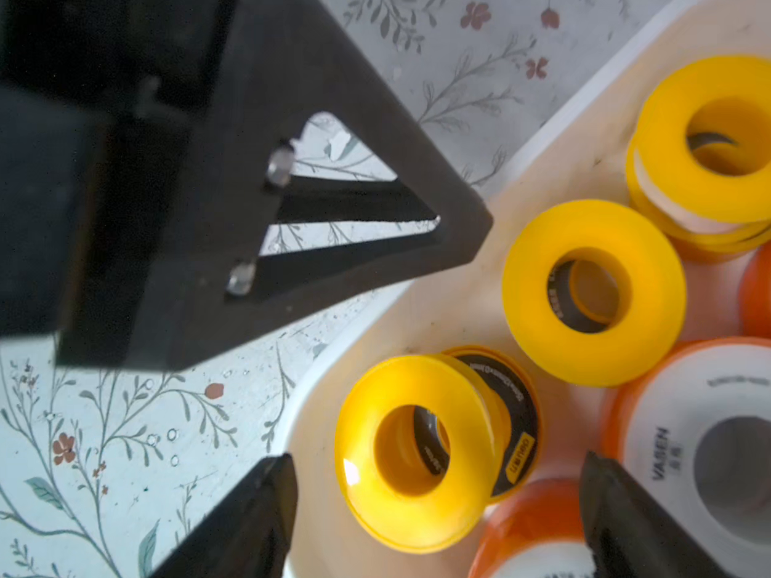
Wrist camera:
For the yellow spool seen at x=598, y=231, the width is 5.7 cm.
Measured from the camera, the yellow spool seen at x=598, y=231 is 14.1 cm away.
